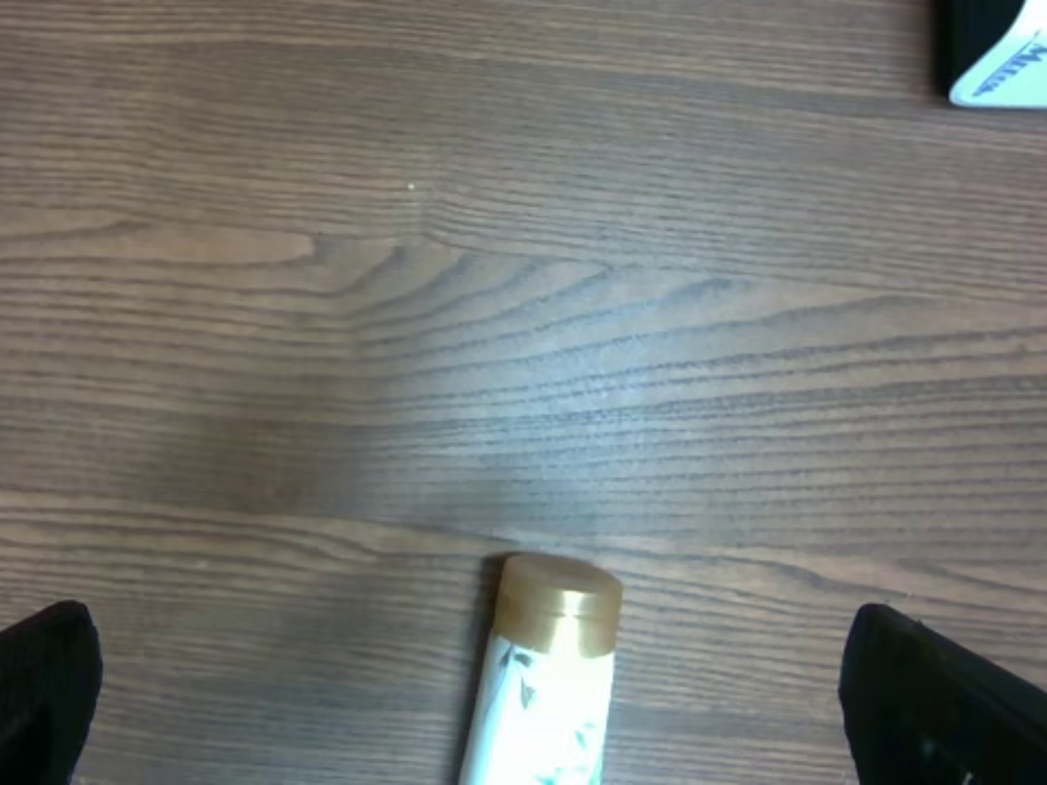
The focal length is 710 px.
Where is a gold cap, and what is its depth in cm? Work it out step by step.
Location: (557, 596)
Edge pixels: (498, 596), (618, 614)
Apparent size = √((618 − 498)² + (614 − 596)²) = 121 px
Real size ≈ 4.6 cm
Distance from the camera = focal length × real size / apparent size = 710 × 4.6 / 121 = 27.0 cm
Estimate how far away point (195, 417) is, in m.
0.305
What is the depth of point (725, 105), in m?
0.322
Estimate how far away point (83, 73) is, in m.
0.312
